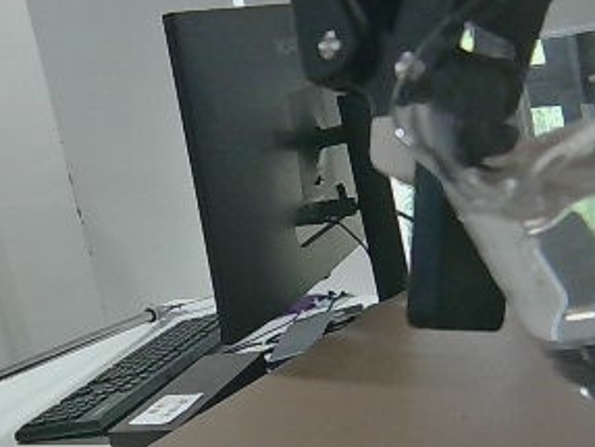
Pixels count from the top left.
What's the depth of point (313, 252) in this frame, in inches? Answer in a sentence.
In this image, the depth of point (313, 252) is roughly 44.5 inches.
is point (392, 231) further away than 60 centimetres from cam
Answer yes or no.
yes
